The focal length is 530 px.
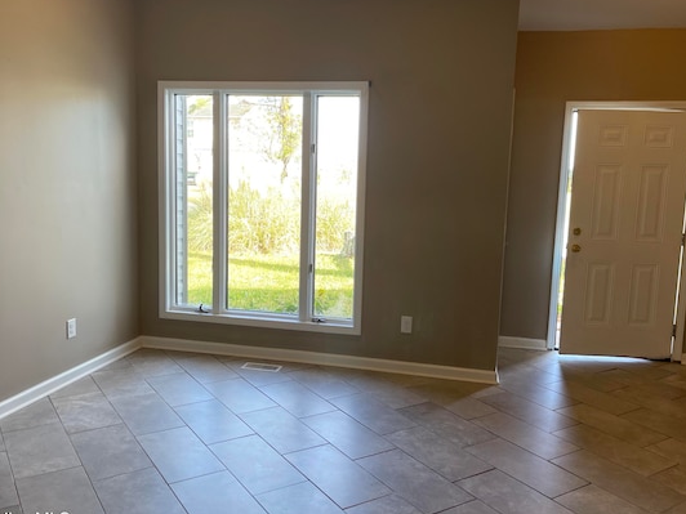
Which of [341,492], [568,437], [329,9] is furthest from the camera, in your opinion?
[329,9]

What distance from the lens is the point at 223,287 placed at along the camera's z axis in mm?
4189

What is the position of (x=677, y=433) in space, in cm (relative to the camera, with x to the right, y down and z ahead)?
(192, 101, 308)

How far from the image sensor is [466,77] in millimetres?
3507

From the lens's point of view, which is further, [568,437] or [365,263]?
[365,263]

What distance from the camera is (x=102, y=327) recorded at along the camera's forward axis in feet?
12.6

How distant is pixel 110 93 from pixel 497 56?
8.75 ft

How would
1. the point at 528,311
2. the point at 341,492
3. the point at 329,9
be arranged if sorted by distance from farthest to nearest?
the point at 528,311, the point at 329,9, the point at 341,492

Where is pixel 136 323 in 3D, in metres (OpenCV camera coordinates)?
(-1.62, 0.52, 4.24)

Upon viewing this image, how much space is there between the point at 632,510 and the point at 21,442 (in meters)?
2.90

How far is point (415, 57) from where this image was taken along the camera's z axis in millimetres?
3565

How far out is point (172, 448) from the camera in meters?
2.72

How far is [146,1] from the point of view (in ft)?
12.8

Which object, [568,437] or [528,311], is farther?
[528,311]

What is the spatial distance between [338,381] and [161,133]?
227 cm

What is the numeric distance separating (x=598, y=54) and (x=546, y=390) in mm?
2635

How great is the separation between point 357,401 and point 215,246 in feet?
5.43

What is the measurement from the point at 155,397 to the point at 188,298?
1.12 m

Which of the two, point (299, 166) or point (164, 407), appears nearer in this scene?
point (164, 407)

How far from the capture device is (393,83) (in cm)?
362

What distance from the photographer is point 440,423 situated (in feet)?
10.2

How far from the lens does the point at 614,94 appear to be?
13.6 feet

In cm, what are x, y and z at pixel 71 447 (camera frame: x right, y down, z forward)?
(-135, 95, 271)
